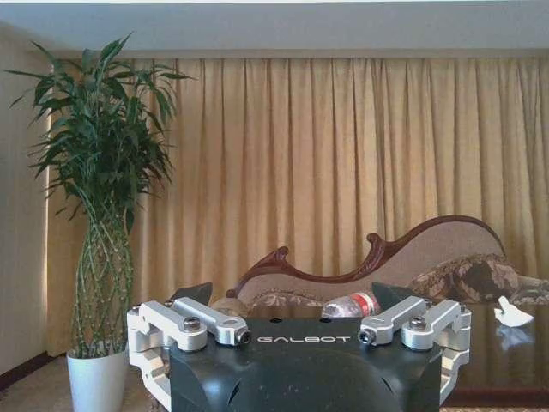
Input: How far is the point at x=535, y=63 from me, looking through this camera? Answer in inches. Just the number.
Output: 106.5
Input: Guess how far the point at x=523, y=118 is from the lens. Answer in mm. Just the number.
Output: 2656
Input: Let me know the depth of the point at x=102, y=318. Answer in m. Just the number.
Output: 2.005
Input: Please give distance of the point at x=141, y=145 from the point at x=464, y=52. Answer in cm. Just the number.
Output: 247.0
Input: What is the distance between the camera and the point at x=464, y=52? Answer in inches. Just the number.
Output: 101.7
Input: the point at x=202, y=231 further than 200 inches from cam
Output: No
